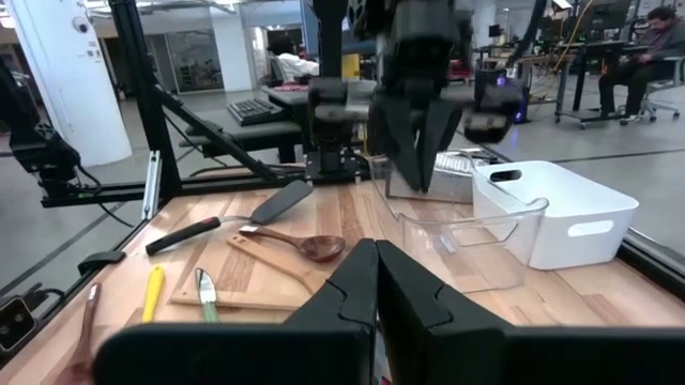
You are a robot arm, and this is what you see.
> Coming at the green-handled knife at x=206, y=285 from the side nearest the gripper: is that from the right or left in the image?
Right
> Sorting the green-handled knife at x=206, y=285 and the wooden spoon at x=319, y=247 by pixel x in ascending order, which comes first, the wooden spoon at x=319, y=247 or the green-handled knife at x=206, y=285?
The green-handled knife
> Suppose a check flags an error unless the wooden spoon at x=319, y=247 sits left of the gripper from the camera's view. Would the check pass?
Yes
